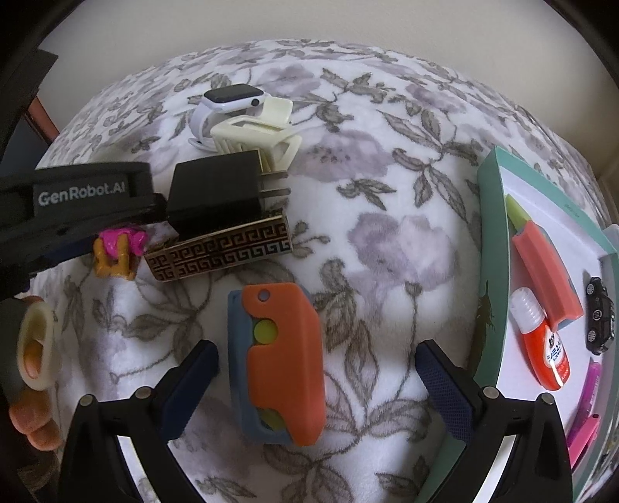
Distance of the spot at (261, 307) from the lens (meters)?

0.095 meters or so.

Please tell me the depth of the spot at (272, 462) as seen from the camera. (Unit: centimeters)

I'd estimate 9.0 centimeters.

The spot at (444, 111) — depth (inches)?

6.7 inches.

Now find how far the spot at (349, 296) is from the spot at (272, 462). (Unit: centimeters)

I'd say 9.5 centimeters.

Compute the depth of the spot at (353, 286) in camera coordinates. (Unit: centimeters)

I'd estimate 11.9 centimeters.

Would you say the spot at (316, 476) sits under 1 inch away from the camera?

nope

